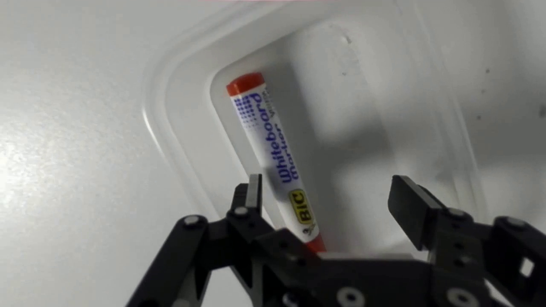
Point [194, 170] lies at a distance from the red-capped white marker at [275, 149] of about 5.4cm.
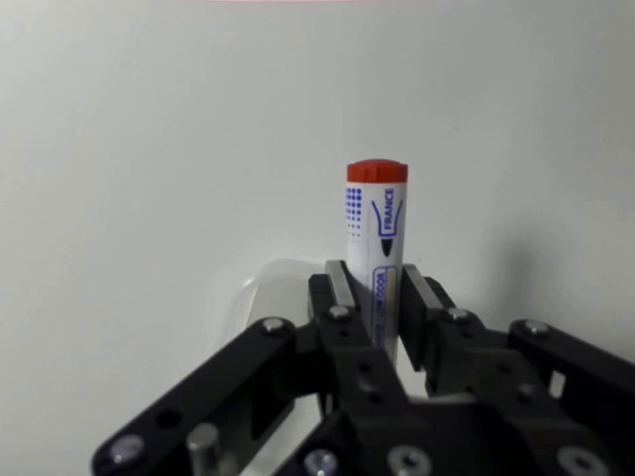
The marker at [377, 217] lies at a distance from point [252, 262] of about 13.7cm.
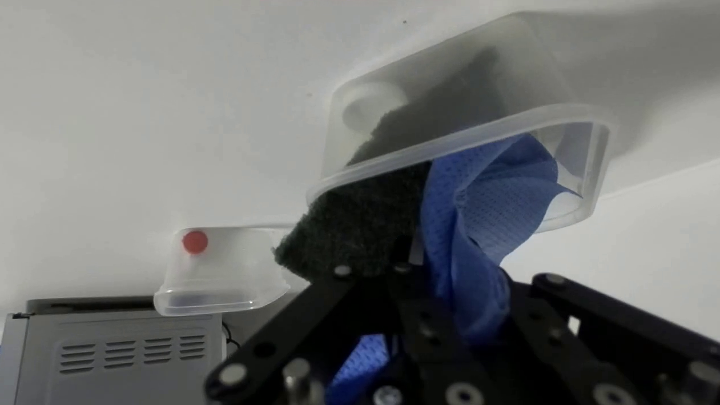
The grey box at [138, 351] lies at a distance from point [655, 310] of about 68.8cm.
